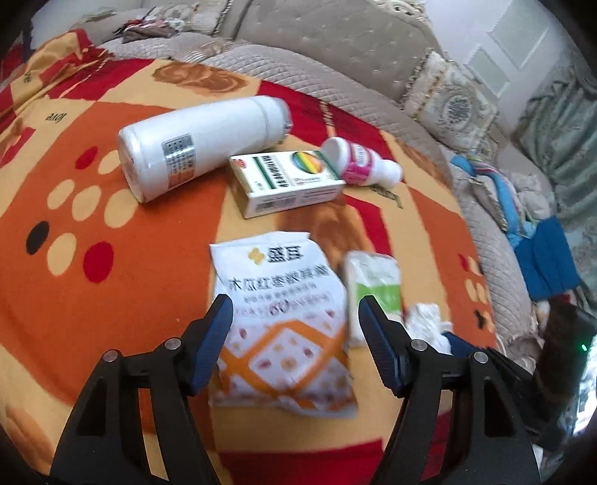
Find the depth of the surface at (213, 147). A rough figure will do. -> Maybe 6 inches.
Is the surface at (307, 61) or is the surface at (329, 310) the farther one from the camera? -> The surface at (307, 61) is deeper.
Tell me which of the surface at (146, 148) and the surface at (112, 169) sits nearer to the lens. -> The surface at (146, 148) is the nearer one.
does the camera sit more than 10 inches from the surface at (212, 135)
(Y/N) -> N
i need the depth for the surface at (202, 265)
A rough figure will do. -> Around 6 inches.
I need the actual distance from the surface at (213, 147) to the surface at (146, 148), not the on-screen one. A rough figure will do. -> It's about 2 inches.
